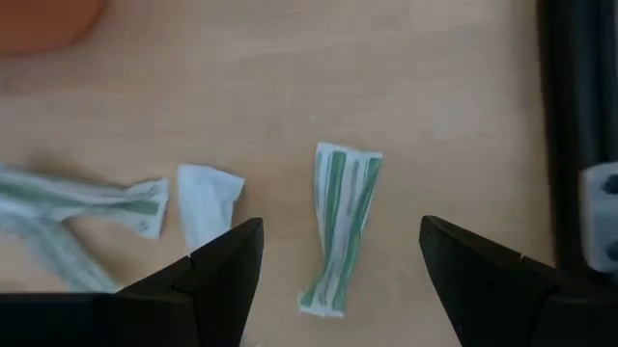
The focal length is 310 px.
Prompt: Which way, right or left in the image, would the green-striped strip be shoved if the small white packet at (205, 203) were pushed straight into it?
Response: right

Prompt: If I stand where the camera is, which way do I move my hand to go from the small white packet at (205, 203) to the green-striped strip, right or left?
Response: right

